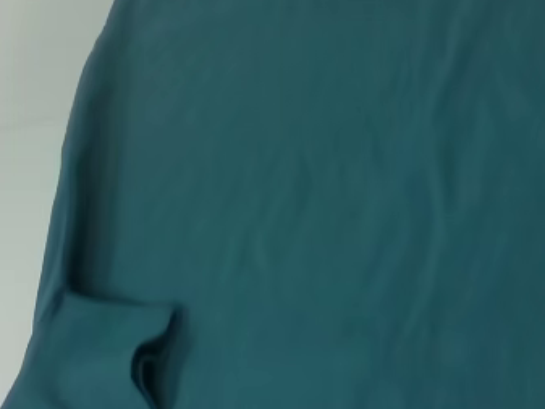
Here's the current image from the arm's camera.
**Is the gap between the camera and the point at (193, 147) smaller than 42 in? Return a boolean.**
true

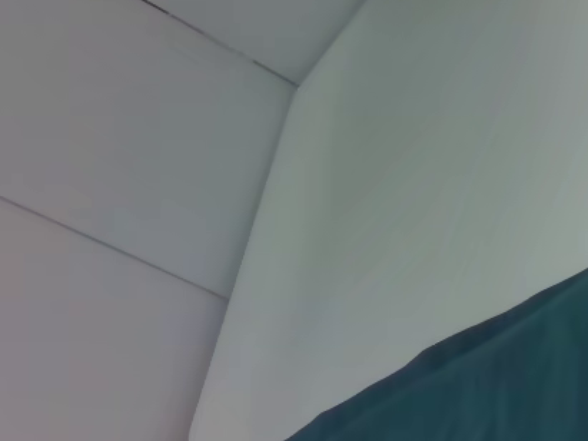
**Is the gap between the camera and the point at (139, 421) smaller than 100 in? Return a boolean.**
true

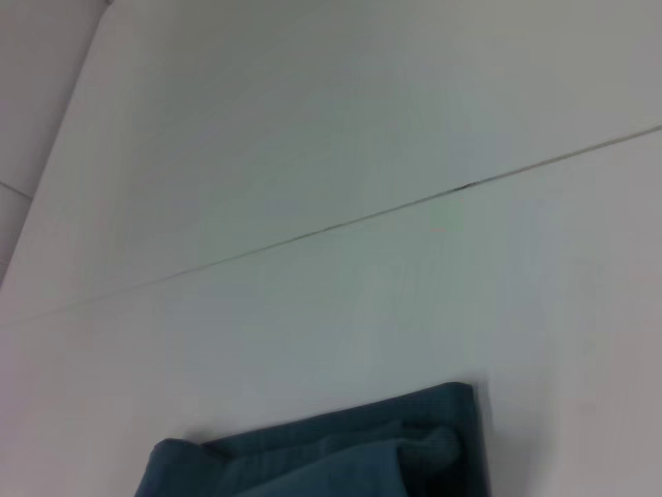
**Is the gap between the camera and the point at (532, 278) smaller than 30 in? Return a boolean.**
true

